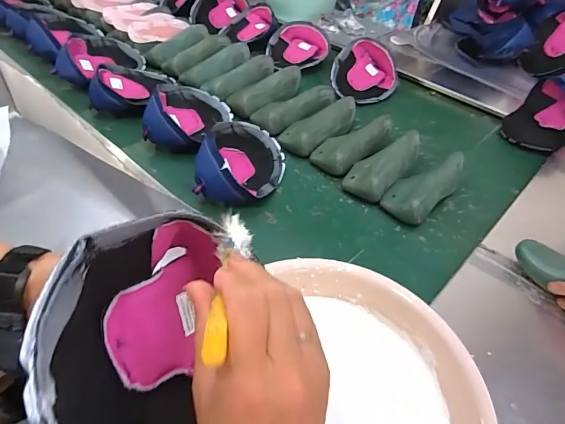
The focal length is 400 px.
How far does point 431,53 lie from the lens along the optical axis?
129.4 cm

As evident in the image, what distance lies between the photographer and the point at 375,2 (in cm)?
144.1

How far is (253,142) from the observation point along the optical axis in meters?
0.852

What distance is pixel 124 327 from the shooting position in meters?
0.264

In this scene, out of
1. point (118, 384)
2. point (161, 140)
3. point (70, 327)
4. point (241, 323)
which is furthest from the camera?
point (161, 140)

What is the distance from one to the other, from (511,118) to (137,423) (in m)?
1.083

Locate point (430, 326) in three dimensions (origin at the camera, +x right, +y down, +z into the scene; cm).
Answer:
(16.5, 12.8, 44.7)

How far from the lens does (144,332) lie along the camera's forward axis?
27.9 centimetres

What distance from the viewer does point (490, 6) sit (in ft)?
3.733

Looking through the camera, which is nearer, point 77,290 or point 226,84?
point 77,290

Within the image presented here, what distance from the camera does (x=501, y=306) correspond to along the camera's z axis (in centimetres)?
61.1

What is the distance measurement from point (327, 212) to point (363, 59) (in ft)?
1.931

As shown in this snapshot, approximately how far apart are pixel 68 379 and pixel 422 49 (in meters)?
1.377

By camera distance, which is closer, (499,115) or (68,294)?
(68,294)

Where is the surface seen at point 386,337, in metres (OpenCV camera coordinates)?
(0.122, 0.148, 0.471)

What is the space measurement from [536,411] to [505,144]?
2.128 ft

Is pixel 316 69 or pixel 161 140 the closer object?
pixel 161 140

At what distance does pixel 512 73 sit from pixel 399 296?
104.4cm

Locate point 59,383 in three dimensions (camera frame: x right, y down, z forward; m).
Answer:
(-0.116, 0.089, 0.203)

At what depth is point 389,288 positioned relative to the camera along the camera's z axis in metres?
0.467

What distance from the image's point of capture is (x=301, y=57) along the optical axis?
121.7cm

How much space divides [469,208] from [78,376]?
77.1 centimetres

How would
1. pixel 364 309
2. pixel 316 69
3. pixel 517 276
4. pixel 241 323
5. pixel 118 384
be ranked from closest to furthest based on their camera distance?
pixel 241 323 → pixel 118 384 → pixel 364 309 → pixel 517 276 → pixel 316 69
